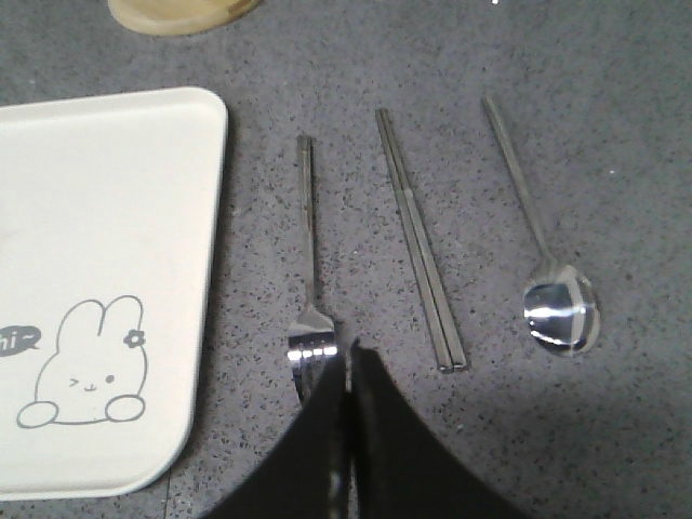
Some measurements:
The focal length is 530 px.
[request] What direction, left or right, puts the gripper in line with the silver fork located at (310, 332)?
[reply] left
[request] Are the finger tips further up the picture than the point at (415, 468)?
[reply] yes
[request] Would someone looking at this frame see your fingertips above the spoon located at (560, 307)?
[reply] no
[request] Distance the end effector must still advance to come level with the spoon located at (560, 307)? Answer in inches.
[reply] about 5.9in
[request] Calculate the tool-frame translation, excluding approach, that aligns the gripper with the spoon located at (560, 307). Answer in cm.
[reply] right by 10.8cm, down by 5.5cm
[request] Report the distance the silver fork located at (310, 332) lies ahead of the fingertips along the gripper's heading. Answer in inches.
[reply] about 5.7in
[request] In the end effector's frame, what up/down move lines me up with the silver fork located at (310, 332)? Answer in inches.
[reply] down by 2.7in
